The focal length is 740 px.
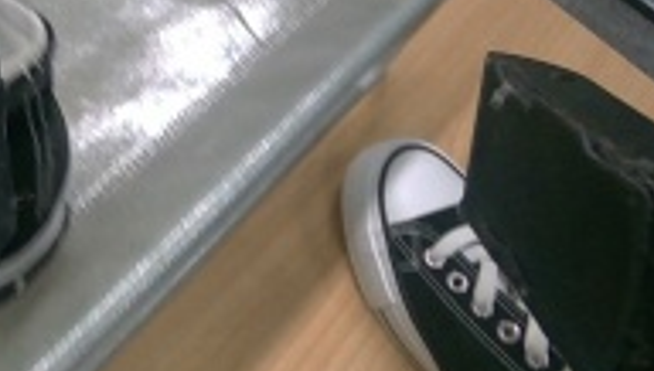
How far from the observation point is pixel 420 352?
0.408 metres

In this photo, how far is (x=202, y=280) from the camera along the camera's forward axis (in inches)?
15.54

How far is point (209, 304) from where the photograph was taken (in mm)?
391

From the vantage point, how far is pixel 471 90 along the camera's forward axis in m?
0.520

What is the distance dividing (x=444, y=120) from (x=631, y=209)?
42.4cm

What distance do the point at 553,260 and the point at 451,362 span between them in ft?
1.022

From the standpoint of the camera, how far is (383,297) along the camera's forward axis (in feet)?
1.353

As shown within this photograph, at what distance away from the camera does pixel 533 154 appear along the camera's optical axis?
9.6 cm

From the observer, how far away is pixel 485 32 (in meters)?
0.547

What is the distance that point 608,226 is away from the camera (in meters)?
0.084

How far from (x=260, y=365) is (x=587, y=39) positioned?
14.15 inches

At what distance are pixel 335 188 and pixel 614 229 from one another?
0.366m

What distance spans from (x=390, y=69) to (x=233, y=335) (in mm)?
210

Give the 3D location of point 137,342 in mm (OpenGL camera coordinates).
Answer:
(-95, -79, -369)

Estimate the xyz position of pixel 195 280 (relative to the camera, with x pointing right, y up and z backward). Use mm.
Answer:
(-70, -51, -393)

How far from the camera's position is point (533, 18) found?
571 mm

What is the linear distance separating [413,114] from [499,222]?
1.283 feet

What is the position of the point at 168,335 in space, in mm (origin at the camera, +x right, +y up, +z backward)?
(-81, -76, -377)
